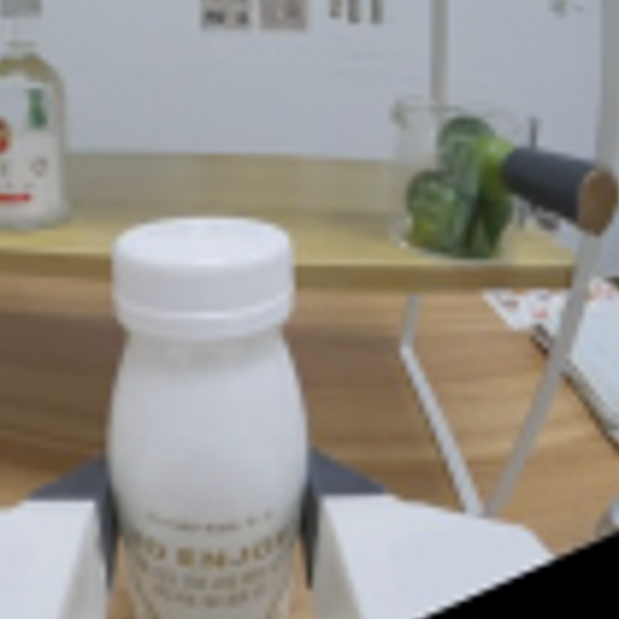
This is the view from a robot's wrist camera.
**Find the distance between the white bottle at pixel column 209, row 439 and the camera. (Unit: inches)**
3.7 inches

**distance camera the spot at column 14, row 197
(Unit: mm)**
169 millimetres

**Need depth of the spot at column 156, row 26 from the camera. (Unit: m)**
1.662 metres

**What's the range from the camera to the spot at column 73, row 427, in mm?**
307 millimetres

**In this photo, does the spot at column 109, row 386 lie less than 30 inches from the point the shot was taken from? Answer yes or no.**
yes

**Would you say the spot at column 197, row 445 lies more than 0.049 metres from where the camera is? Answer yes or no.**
yes

